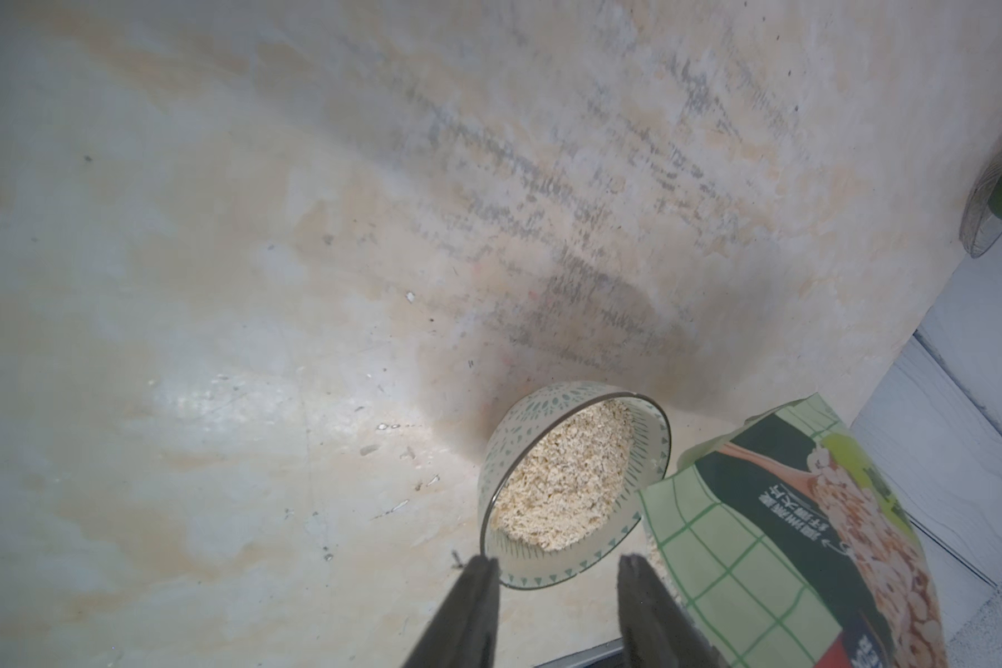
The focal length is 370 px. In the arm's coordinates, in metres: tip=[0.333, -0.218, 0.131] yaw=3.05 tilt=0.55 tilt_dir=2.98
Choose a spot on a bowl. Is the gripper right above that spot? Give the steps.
Bowl: pixel (520, 416)
Where the gripper would land: (421, 358)
Offset right in the picture: about 0.035 m
Offset up in the picture: about -0.025 m
Picture right, in the arm's axes = (cos(yaw), sin(yaw)) = (cos(3.05), sin(3.05)) = (-0.996, 0.091)
Picture up, in the arm's axes = (-sin(yaw), cos(yaw)) = (-0.091, -0.996)
Move = offset right * picture right + offset up * picture up = 0.035 * (-0.996, 0.091) + (-0.025) * (-0.091, -0.996) = (-0.033, 0.028) m
New position = tip + move = (0.333, -0.218) + (-0.033, 0.028) = (0.300, -0.190) m
Length of the move = sqrt((-0.033)^2 + 0.028^2) = 0.043 m
Lined up (within 0.02 m)? 0.043 >= 0.02, so no
